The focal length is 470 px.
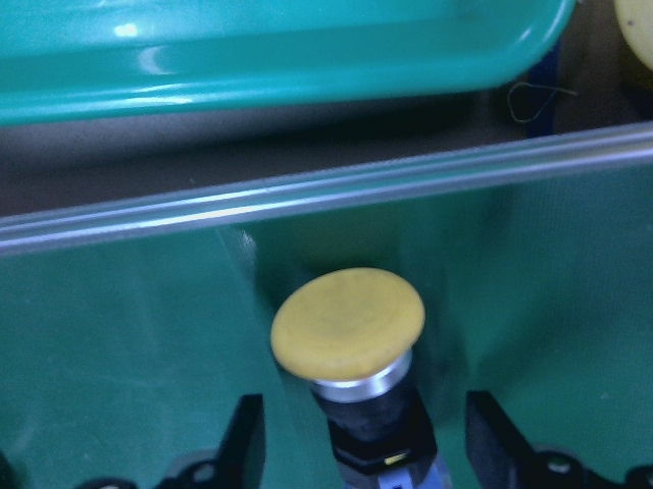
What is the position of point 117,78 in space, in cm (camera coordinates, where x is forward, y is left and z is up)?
(16.1, 7.3, 5.6)

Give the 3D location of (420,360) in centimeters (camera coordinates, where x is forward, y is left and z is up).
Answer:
(14.4, -2.7, -3.6)

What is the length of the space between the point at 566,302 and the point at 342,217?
0.217 feet

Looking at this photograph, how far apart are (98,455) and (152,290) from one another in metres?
0.086

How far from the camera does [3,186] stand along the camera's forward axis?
205 mm

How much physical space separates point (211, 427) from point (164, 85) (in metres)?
0.119

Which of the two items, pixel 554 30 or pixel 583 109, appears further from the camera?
pixel 583 109

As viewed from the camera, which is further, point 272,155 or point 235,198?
point 272,155

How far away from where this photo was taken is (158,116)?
0.187 meters

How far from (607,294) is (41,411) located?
7.67 inches

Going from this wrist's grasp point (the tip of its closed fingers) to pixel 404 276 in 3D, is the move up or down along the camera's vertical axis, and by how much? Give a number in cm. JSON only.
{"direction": "up", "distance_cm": 5.0}

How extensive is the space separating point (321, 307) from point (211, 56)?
0.326 feet

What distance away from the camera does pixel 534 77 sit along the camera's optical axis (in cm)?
17.2

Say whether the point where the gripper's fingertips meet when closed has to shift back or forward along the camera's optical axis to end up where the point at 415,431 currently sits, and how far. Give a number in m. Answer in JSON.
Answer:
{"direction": "back", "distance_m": 0.032}

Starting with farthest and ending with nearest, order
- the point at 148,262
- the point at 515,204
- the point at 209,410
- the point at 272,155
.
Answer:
the point at 272,155, the point at 209,410, the point at 148,262, the point at 515,204

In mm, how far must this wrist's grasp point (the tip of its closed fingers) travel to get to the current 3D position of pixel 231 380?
47

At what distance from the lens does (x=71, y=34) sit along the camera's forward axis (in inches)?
6.73

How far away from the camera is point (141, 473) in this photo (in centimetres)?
18.1

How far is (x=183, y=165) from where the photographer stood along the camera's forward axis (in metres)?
0.196

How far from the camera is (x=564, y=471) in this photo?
10.4 centimetres

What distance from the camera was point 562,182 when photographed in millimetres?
119

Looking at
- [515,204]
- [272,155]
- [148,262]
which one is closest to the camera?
[515,204]

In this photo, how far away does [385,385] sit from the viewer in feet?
0.387

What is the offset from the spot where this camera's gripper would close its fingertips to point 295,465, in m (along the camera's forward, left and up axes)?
(0.014, 0.025, -0.022)

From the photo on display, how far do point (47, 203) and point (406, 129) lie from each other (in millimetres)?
158

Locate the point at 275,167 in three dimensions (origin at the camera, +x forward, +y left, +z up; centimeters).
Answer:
(19.4, 2.3, 3.0)
